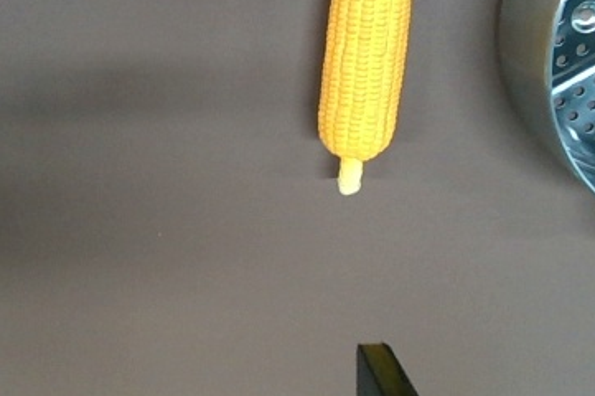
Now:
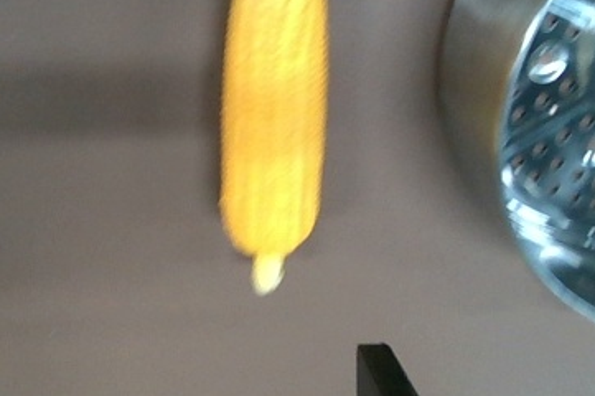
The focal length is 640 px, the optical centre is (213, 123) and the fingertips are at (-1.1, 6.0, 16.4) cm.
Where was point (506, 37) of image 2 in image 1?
out of view
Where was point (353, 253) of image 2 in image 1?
[419, 174]
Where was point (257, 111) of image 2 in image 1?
[356, 35]
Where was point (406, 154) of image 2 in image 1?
[468, 92]
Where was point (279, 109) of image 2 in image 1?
[374, 34]
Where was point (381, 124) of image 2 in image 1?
[450, 66]
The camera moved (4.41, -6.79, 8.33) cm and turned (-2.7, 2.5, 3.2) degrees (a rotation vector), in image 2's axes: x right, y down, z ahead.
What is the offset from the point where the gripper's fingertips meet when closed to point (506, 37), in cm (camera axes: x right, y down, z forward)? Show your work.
In image 1: out of view, so can't triangulate
Estimated depth ≈ 25.1 cm
Right of the camera = (x - centre x) × depth / focal length = (506 - 213) × 25.1 / 640 = 11.5 cm
Down from the camera = (y - centre y) × depth / focal length = (37 - 123) × 25.1 / 640 = -3.4 cm
From the fingertips = (right, down, depth) - fingertips = (11.5, -3.4, 25.1) - (-1.1, 6.0, 16.4) = (12.6, -9.4, 8.7) cm
Is that point where the fingertips would close? no
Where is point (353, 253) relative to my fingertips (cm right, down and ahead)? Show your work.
In image 1: (419, 174)
Lens distortion: small
With the camera's turn undone = (419, 174) rotated by (2.7, -2.5, -3.2) degrees = (390, 133)
Disparity in y = 133 - 253 = -120 px
Pixels from centre = 133 - 123 = 10 px
Depth = (focal length × move down - pixels from centre × move ahead) / disparity = (640 × (-6.79) - 10 × 8.33) / (-120) = (-4345.6 - 83.3) / (-120) = -4428.9 / (-120) = 36.9 cm
Right of the camera = (x - centre x) × depth / focal length = (353 - 213) × 36.9 / 640 = 8.1 cm
Down from the camera = (y - centre y) × depth / focal length = (253 - 123) × 36.9 / 640 = 7.5 cm
From the fingertips = (right, down, depth) - fingertips = (8.1, 7.5, 36.9) - (-1.1, 6.0, 16.4) = (9.2, 1.5, 20.5) cm
Is that point where the fingertips would close? no
